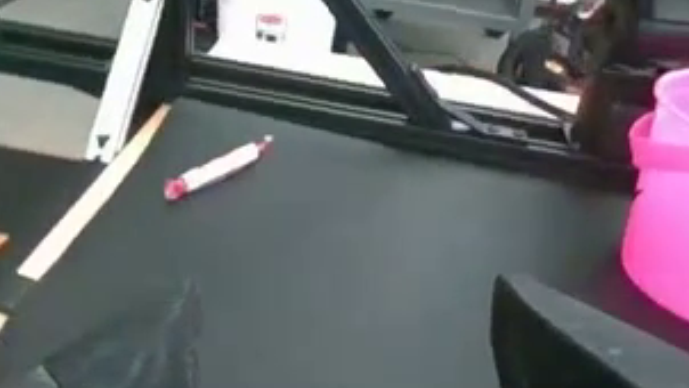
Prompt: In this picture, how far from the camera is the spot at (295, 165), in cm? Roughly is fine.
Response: About 54 centimeters.

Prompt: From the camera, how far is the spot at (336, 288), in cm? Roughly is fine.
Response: About 43 centimeters.

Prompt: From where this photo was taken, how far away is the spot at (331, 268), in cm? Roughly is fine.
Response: About 44 centimeters.

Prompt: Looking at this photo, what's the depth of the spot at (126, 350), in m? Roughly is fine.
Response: About 0.08 meters.

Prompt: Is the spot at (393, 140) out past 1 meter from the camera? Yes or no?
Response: No.

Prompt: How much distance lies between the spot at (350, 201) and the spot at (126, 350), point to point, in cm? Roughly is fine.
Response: About 43 centimeters.

